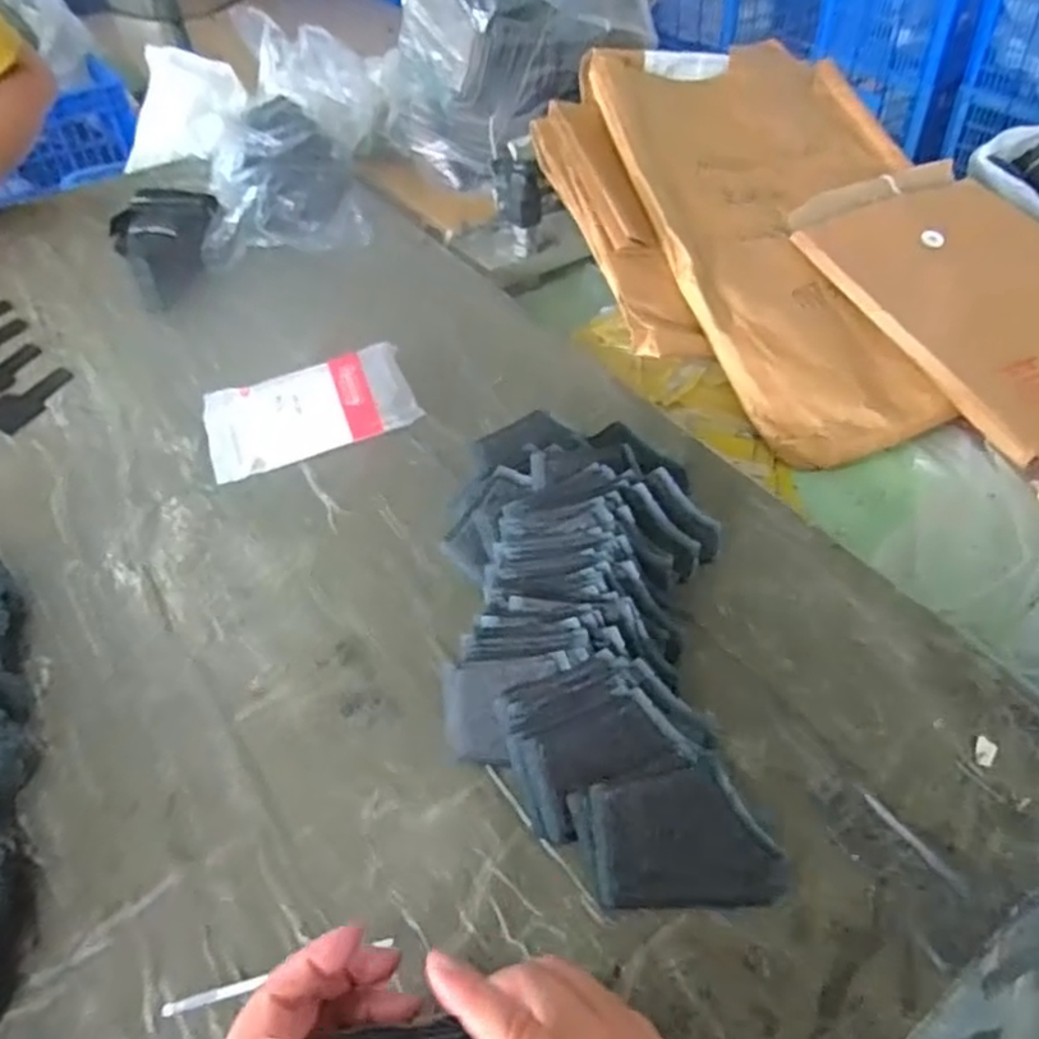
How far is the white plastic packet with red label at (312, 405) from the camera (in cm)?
72.7
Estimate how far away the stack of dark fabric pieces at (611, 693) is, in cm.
54.8
